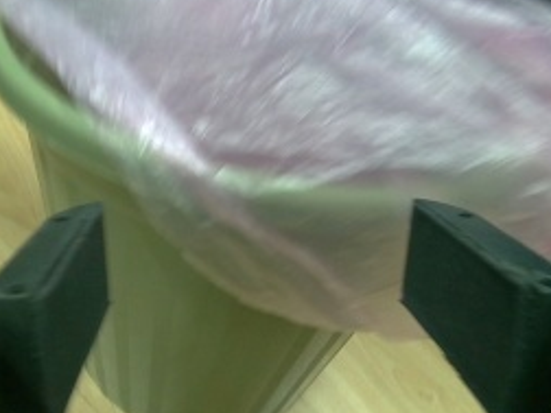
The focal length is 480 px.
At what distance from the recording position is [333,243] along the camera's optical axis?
0.147m

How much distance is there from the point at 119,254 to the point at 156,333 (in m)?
0.042

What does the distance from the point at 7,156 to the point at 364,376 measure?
13.05 inches

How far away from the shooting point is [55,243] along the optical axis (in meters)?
0.076

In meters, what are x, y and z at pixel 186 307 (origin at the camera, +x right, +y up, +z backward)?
(-0.033, -0.037, -0.175)

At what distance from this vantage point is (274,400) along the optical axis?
246 millimetres

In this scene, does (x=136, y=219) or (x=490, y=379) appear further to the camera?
(x=136, y=219)

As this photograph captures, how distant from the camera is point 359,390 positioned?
12.11 inches

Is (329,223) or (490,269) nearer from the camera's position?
(490,269)

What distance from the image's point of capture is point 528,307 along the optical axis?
70 mm

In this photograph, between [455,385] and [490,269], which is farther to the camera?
[455,385]

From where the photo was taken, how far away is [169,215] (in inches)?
5.38

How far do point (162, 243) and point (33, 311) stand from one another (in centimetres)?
9.7

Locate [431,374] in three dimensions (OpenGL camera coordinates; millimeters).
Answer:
(101, -111, -331)

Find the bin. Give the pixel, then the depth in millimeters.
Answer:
(191,348), 193 millimeters

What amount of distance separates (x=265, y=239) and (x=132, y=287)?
0.216ft

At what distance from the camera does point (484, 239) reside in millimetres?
85

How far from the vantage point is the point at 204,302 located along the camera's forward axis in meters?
0.172
